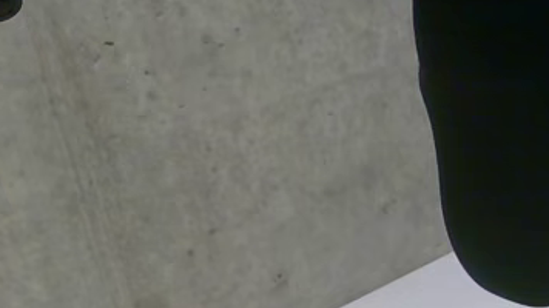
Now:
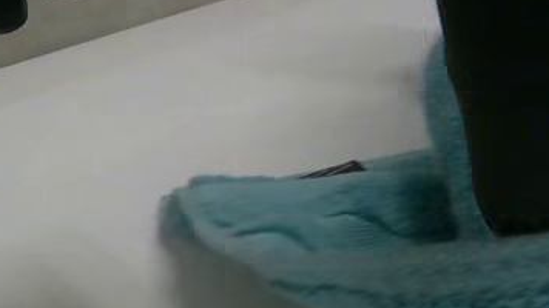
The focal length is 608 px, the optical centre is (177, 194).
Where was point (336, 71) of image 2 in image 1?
out of view
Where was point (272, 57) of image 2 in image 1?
out of view
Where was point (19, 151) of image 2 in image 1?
out of view
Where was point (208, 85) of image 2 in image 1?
out of view
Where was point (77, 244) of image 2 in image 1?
out of view
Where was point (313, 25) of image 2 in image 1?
out of view
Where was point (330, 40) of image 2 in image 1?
out of view
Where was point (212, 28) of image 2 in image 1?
out of view
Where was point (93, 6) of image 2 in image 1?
out of view
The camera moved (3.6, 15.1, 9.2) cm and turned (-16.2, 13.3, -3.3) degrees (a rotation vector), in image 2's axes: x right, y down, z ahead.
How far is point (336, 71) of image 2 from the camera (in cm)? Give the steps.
In image 1: out of view, so can't triangulate
Depth by eye ≈ 56.5 cm
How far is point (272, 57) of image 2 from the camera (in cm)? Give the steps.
In image 1: out of view, so can't triangulate
Depth by eye ≈ 61.1 cm
